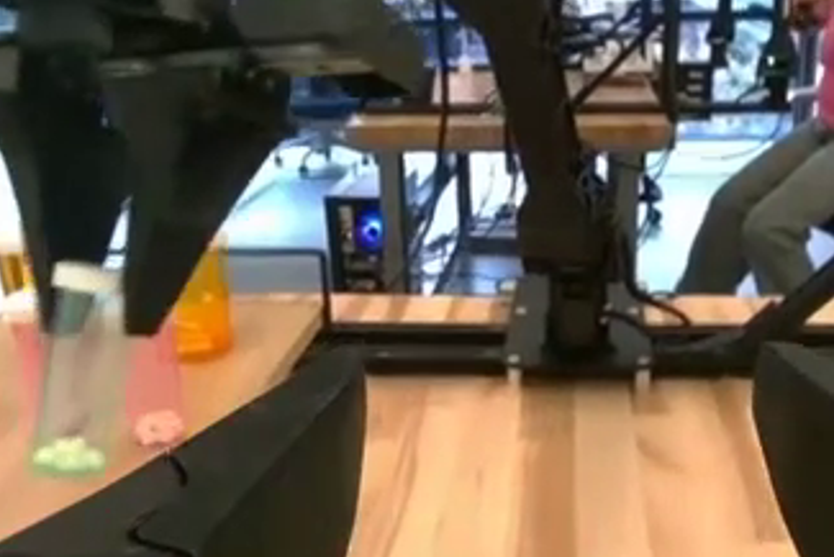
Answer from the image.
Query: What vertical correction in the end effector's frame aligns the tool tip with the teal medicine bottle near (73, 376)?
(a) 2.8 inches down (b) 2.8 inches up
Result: (a) 2.8 inches down
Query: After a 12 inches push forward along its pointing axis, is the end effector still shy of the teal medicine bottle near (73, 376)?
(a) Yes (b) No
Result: (b) No
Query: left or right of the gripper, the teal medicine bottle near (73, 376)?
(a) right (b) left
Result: (b) left
